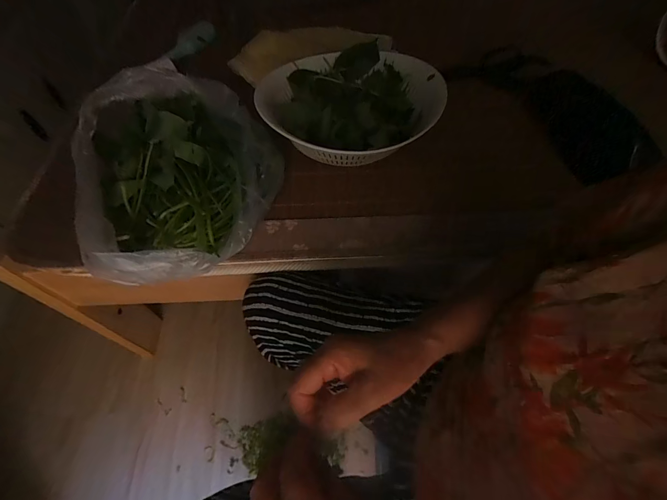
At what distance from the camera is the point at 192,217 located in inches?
16.41

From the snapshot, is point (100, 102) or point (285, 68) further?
point (285, 68)

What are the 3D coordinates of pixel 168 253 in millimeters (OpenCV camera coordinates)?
(-189, 4, 376)

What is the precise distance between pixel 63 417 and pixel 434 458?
0.930m

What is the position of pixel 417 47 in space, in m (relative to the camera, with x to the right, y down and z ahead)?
(0.214, -0.519, 0.843)

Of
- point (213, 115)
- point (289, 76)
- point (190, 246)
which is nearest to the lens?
point (190, 246)

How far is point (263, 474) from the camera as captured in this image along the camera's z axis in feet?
0.759

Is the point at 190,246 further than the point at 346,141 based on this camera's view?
No

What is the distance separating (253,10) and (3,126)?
2.416 ft

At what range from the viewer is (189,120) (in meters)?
0.449

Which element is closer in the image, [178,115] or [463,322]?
[463,322]

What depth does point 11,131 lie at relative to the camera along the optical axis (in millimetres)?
885

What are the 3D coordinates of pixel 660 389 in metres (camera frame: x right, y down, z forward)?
(0.193, 0.082, 0.194)

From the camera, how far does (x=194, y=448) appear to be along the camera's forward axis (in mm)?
730

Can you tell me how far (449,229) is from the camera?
0.459 m

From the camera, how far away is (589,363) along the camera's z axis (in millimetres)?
219

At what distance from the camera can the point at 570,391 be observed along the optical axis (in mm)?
216

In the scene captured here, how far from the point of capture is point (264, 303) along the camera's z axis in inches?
17.27

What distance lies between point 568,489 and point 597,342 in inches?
3.68

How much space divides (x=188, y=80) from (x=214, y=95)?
3.9cm

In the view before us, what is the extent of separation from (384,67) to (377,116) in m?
0.095

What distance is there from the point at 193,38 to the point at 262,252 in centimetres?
54.4

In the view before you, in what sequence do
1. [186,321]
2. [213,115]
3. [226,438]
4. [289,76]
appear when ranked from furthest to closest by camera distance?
1. [186,321]
2. [226,438]
3. [289,76]
4. [213,115]
